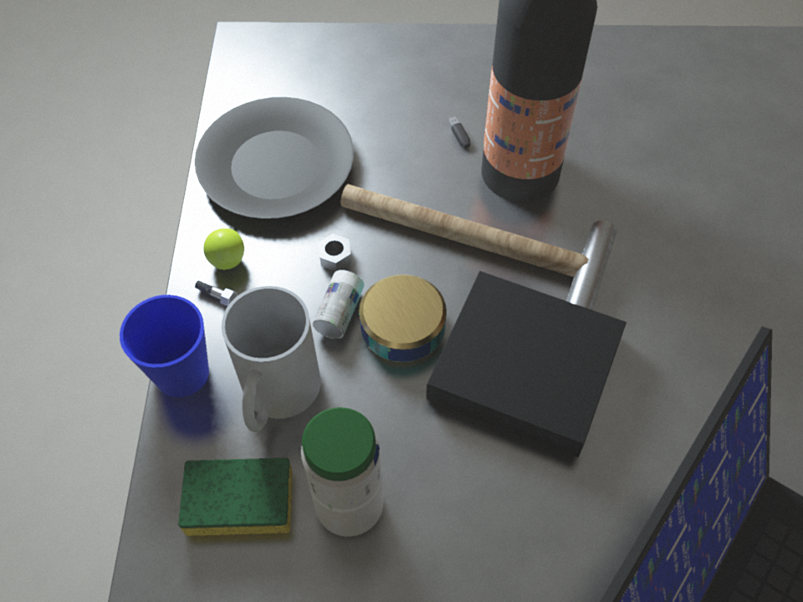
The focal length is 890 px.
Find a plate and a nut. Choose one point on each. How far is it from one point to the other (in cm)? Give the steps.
Plate: pixel (273, 157), depth ≈ 100.6 cm
Nut: pixel (333, 245), depth ≈ 93.6 cm
Offset across the image ≈ 12.6 cm
Depth offset = 100.6 − 93.6 = 7.0 cm
Straight-line distance = √(offset across the image² + depth offset²) = √(12.6² + 7.0²) = 14.4 cm
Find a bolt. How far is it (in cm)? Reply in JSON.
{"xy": [216, 292], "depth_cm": 90.1}
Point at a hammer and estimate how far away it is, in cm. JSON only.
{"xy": [498, 240], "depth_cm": 91.9}
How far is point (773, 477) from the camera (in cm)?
80.7
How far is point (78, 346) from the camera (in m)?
1.718
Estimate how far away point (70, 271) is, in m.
1.810
